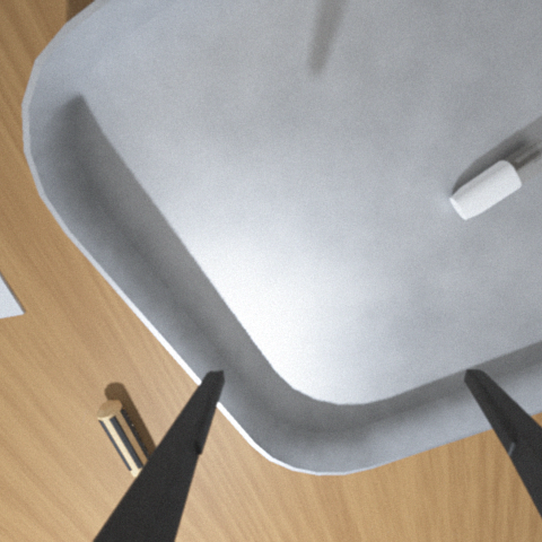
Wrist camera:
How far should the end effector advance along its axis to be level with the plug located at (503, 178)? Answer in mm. 60 mm
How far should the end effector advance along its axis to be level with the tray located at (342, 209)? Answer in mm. 70 mm
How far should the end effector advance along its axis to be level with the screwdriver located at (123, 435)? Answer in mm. 61 mm
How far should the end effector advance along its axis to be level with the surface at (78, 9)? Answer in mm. 70 mm
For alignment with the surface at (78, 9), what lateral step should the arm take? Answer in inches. left by 3.9 in
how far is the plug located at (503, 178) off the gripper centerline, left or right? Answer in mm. right by 69 mm
